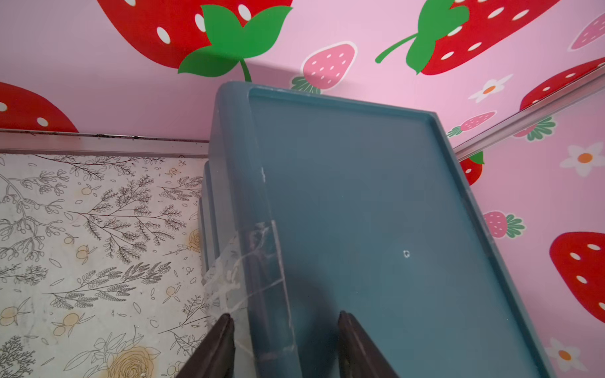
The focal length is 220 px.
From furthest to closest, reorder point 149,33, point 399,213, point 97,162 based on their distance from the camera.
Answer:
point 97,162
point 149,33
point 399,213

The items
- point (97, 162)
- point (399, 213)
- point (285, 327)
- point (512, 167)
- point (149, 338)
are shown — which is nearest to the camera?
point (285, 327)

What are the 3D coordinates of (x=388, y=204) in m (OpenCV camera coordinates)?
(0.054, 0.009, 0.144)

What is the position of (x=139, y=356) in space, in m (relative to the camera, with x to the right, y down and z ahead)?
(-0.168, 0.161, 0.213)

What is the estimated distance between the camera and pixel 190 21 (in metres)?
0.199

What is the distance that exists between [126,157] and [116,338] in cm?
19.4

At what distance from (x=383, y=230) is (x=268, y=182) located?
7.4cm

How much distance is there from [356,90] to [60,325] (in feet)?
1.437

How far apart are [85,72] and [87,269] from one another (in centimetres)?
18.8

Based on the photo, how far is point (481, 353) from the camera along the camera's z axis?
0.445 feet

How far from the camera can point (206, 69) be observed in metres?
0.243

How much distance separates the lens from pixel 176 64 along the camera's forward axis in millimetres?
230

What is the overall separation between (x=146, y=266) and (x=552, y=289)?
31.77 inches

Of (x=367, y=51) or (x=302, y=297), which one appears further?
(x=367, y=51)

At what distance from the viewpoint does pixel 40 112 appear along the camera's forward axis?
231 millimetres

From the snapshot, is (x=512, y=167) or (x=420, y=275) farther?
(x=512, y=167)

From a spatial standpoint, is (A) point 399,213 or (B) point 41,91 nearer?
(A) point 399,213

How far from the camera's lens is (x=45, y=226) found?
0.215 m

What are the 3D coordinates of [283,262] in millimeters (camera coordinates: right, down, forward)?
(-9, 31, 98)

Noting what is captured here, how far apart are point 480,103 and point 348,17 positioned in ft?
1.293

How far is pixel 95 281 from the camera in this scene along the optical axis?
21.8 centimetres

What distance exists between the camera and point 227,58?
241 millimetres

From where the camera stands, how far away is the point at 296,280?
0.098 meters
